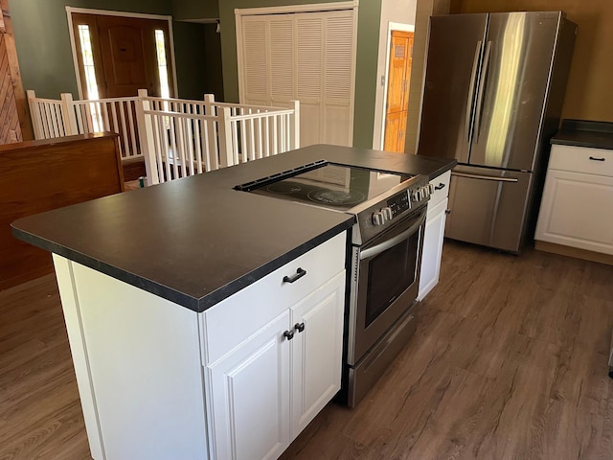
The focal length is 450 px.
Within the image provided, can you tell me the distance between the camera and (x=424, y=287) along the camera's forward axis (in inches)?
103

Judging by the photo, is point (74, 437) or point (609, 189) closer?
point (74, 437)

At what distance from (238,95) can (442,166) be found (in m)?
4.88

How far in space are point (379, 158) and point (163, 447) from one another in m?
1.82

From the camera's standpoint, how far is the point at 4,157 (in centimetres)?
268

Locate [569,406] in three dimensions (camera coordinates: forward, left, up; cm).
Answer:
(200, -116, -78)

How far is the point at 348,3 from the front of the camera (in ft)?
17.5

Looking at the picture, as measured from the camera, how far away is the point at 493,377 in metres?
2.19

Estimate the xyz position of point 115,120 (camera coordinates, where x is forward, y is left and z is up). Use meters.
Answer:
(5.61, 2.37, 1.36)

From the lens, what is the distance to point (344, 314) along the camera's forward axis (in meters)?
1.78

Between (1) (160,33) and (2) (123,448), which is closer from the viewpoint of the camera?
(2) (123,448)

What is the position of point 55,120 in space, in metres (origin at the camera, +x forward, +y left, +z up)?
(5.20, 2.90, 1.26)

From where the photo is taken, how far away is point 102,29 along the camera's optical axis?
6312mm

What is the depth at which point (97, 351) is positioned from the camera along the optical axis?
1435mm

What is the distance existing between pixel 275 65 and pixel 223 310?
5.57 meters

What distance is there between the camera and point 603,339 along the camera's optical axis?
2.49 m

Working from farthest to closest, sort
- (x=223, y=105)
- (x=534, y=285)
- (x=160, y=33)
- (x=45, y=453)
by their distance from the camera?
(x=160, y=33) → (x=223, y=105) → (x=534, y=285) → (x=45, y=453)

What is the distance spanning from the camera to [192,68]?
762cm

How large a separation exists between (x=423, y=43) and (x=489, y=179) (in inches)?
46.9

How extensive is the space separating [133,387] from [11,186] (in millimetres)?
2039

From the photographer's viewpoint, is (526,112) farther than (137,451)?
Yes

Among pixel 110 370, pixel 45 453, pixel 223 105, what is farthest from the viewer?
pixel 223 105

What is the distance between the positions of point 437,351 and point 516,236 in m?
1.55
